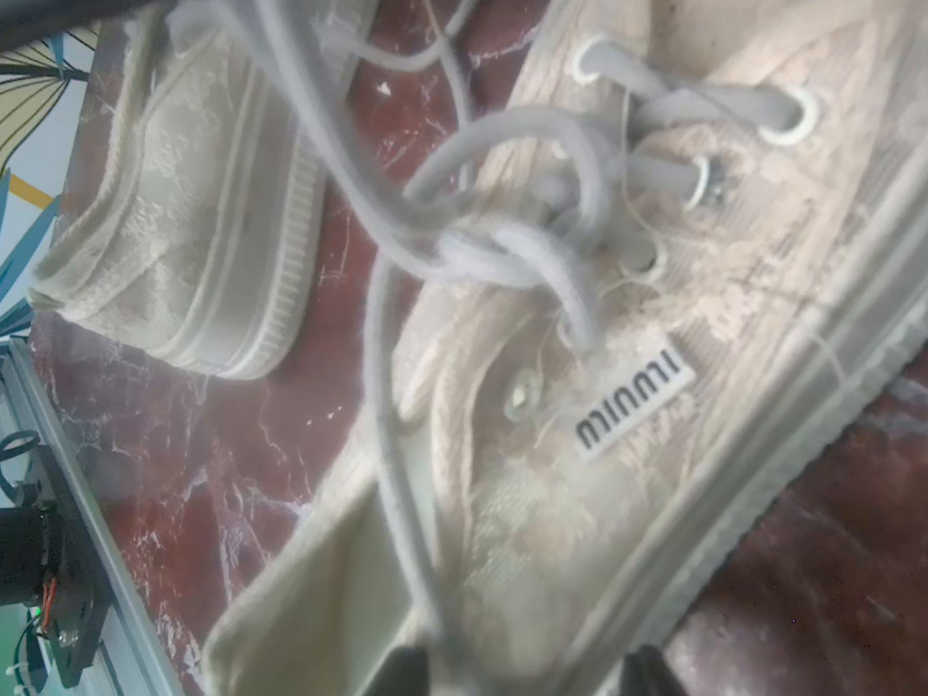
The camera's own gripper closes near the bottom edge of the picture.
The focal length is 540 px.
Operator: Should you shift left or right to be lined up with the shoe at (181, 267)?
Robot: left
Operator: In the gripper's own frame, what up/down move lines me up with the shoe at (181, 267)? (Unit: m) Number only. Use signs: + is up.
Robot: 0.025
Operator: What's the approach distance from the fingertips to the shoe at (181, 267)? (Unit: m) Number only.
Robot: 0.139
